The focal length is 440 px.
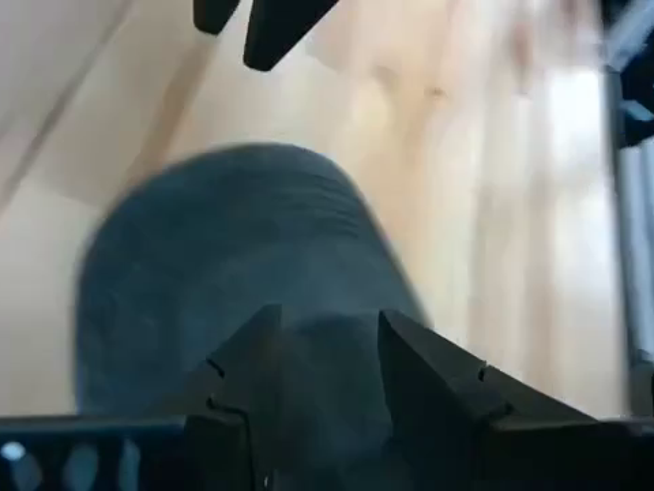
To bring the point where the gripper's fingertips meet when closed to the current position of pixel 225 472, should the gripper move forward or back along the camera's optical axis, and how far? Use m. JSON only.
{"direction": "back", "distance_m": 0.060}

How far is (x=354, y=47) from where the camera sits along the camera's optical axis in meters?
0.36

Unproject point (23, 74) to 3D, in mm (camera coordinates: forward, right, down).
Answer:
(204, -148, -83)

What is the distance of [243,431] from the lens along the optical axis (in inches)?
2.35

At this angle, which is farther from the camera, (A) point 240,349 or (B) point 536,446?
(A) point 240,349

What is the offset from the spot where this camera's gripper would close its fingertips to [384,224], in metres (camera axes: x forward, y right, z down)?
(0.196, 0.036, -0.034)

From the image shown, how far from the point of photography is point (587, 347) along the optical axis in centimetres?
38.1

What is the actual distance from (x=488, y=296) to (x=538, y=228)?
0.12 m

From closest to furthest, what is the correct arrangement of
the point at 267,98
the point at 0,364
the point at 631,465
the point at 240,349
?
the point at 631,465 < the point at 240,349 < the point at 0,364 < the point at 267,98

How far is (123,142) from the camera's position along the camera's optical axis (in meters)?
0.22

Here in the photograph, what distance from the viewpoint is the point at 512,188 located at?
0.41 m

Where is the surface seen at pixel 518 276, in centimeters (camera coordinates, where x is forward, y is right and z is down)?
(36.7, 15.4, 2.5)

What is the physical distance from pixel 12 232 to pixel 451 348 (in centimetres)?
18.5

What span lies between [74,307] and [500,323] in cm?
28.1

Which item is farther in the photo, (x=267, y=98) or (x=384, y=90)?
(x=384, y=90)

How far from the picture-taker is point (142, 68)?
0.24m

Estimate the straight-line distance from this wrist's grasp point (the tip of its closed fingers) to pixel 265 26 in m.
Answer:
0.12

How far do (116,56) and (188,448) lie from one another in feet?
0.84

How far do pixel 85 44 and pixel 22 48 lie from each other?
3.1 cm

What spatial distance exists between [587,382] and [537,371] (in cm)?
6.1

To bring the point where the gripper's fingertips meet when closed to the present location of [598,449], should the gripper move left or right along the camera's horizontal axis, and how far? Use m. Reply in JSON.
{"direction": "right", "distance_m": 0.023}

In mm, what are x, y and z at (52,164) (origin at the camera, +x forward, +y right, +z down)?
(197, -128, -38)

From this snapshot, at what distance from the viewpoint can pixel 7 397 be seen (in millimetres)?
158

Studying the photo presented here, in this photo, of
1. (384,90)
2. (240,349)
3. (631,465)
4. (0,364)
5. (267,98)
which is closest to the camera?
(631,465)

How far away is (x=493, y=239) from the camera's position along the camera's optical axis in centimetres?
36.8

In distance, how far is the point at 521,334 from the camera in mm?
340
